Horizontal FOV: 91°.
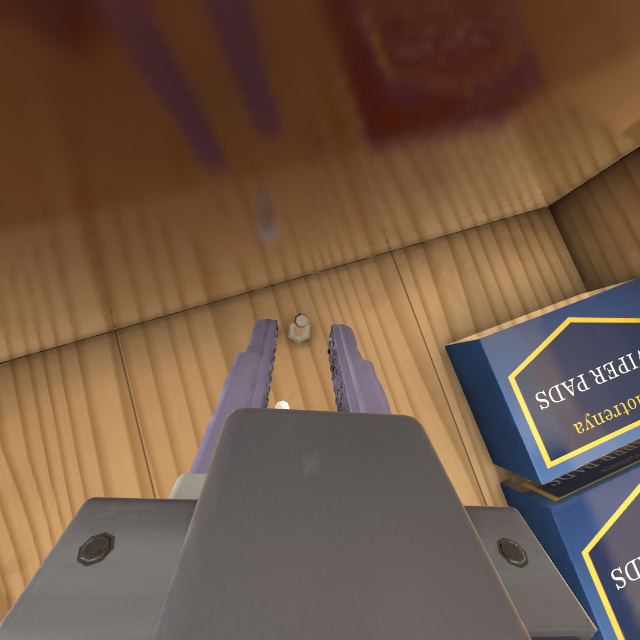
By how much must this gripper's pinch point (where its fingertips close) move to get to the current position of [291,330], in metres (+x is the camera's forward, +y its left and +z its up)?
(0.078, 0.013, 0.000)

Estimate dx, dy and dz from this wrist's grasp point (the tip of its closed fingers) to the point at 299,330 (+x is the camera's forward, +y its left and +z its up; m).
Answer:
(0.047, 0.005, 0.001)

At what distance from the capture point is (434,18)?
0.08 metres

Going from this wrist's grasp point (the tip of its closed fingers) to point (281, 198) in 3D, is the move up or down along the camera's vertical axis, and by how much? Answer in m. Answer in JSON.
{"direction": "up", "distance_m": 0.062}

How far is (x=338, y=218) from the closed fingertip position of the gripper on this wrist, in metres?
0.07

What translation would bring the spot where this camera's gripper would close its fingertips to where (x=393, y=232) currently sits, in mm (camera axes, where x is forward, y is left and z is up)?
(63, -63, 73)

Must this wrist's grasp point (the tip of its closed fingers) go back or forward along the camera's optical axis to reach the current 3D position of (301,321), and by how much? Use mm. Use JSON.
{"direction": "forward", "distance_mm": 34}

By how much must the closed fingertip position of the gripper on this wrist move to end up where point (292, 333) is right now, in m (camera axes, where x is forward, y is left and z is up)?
(0.078, 0.013, -0.002)

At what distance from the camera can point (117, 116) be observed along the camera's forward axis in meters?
0.08

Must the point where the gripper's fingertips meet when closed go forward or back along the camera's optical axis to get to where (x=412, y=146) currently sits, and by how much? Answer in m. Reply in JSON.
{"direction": "back", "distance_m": 0.035}

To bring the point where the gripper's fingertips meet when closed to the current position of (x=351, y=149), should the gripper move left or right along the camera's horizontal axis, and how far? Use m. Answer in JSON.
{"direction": "right", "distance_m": 0.021}

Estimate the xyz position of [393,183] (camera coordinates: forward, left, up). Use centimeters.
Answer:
(15.9, -3.7, 6.9)

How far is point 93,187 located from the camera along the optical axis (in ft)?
0.33

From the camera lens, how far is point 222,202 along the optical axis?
128mm

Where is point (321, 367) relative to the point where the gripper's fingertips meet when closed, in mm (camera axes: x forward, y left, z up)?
(82, -10, -29)

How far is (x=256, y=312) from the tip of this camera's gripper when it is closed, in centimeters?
9.6

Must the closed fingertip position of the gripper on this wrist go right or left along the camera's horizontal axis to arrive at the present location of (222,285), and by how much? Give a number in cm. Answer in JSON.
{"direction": "left", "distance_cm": 6.0}

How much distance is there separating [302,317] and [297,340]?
47 millimetres
